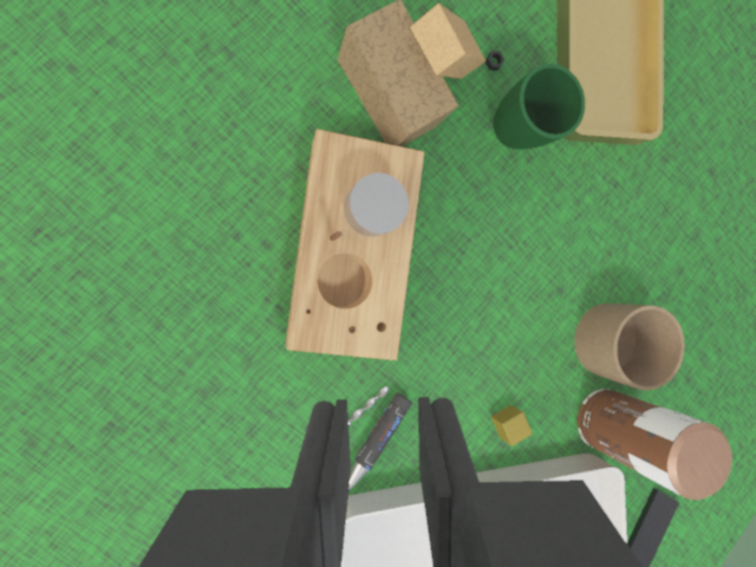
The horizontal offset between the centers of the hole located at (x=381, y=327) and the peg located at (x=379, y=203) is 0.10 m.
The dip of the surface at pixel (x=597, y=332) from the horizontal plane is 89°.
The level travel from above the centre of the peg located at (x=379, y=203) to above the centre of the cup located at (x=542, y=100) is 0.19 m.
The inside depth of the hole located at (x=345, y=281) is 0.03 m.
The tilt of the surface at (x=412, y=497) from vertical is 0°.
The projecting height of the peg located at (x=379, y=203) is 0.03 m.
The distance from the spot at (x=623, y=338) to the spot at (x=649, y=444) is 0.14 m.
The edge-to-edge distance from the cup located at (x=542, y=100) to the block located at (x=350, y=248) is 0.09 m.
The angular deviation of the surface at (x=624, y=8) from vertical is 90°.
